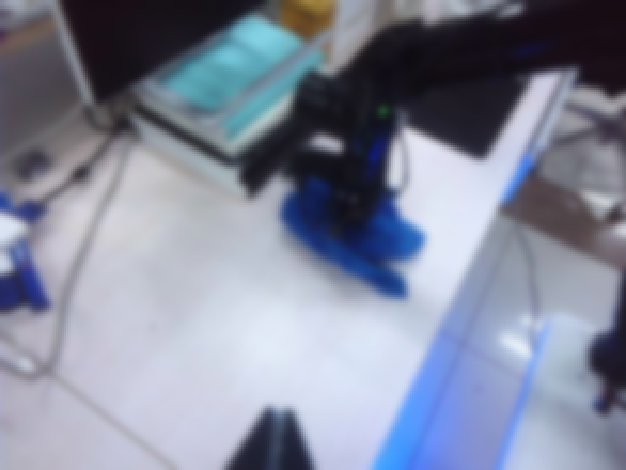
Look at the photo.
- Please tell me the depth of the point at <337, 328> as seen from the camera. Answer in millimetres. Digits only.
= 552
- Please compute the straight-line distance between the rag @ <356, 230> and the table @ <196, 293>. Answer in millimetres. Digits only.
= 221
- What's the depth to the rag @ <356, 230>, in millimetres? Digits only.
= 587
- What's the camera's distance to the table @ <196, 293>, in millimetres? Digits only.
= 562
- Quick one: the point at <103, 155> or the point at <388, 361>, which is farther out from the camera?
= point at <103, 155>
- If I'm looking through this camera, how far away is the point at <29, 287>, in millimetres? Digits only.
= 520
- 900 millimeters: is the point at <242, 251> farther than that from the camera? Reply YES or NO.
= NO
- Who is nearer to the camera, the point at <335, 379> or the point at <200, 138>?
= point at <335, 379>
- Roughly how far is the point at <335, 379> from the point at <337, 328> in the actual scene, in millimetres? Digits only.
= 64
